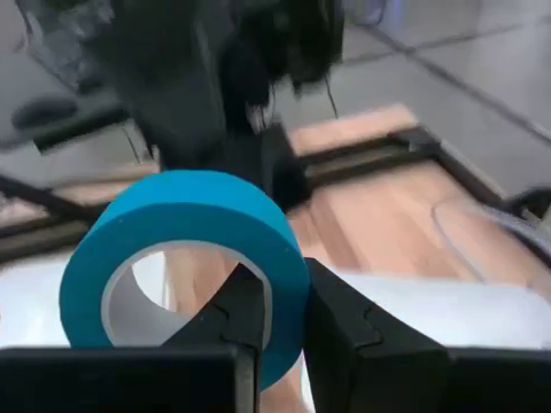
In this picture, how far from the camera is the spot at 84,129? Close to 73.3 centimetres.
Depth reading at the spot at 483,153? 215.0 centimetres, roughly.
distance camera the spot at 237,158 Close to 17.2 centimetres.
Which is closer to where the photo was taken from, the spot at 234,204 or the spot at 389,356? It's the spot at 389,356.
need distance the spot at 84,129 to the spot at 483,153 209.6 centimetres or so.
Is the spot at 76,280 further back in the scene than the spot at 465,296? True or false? false
